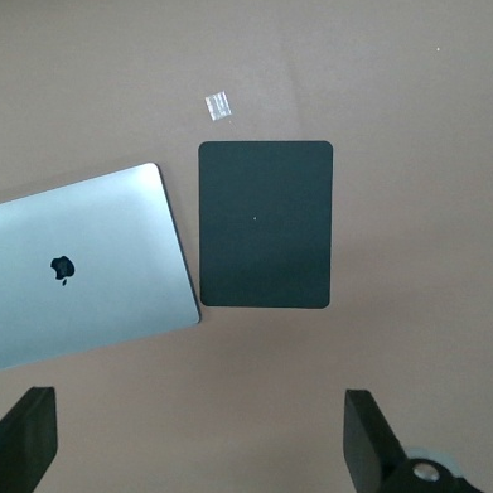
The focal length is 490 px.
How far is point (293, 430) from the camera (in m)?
0.633
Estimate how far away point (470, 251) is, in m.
0.587
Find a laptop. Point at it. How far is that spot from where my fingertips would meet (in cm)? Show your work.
Where the fingertips would meet: at (201, 400), depth ≈ 16.4 cm
Laptop: at (72, 267), depth ≈ 60.6 cm
Ahead = object depth − fingertip depth = 60.6 − 16.4 = 44.2 cm
Right of the fingertips ≈ -18.8 cm
Down from the fingertips ≈ 0.2 cm
Distance = √(ahead² + right² + down²) = √(44.2² + (-18.8)² + 0.2²) = 48.0 cm
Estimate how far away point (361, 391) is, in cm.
14.1
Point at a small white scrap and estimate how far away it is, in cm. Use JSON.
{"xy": [218, 102], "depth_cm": 58.7}
